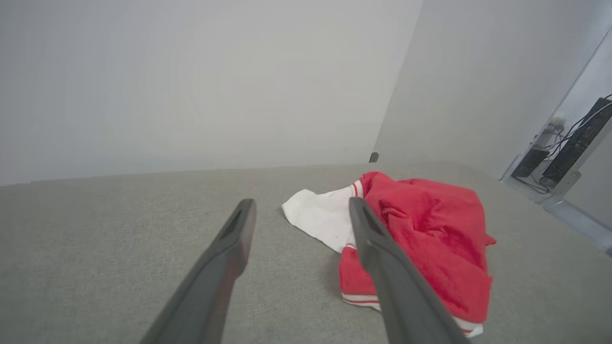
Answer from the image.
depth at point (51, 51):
14.6 inches
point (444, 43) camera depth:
25.5 inches
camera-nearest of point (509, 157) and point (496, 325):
Point (496, 325)
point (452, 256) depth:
8.5 inches
